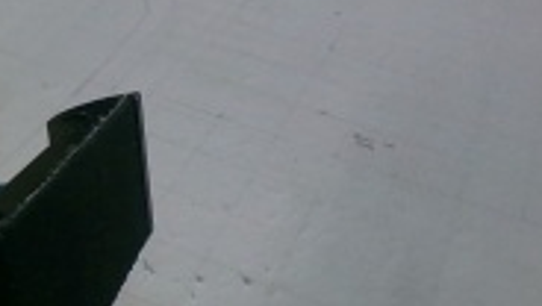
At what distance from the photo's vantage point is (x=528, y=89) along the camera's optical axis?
0.275m

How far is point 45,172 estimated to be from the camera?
77mm

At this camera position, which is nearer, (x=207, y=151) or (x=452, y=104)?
(x=207, y=151)

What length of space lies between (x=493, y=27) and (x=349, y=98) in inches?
3.79

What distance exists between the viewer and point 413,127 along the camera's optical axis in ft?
0.836

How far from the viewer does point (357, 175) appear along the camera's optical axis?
0.237m

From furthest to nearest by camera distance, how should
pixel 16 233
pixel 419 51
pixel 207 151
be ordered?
pixel 419 51 > pixel 207 151 > pixel 16 233

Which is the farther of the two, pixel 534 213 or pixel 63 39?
pixel 63 39

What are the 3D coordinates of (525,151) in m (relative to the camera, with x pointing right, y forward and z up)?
(0.103, 0.249, 0.000)

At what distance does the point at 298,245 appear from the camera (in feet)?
0.707

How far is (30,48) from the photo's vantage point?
0.277 metres

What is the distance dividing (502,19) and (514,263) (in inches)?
5.83

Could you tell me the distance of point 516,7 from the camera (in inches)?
12.56

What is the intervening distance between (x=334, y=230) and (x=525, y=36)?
0.157 meters

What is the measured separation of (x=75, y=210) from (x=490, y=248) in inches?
6.68

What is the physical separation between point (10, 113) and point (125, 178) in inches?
6.84

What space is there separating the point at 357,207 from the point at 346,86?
0.211ft

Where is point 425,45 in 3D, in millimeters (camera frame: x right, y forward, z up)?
(73, 293, 51)

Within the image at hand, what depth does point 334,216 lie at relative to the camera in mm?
224

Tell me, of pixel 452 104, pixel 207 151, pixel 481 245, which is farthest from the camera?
pixel 452 104

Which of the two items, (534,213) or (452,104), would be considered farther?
(452,104)

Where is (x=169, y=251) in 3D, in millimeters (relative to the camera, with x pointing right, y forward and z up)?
(-32, 212, -31)

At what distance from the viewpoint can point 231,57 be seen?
0.280 meters
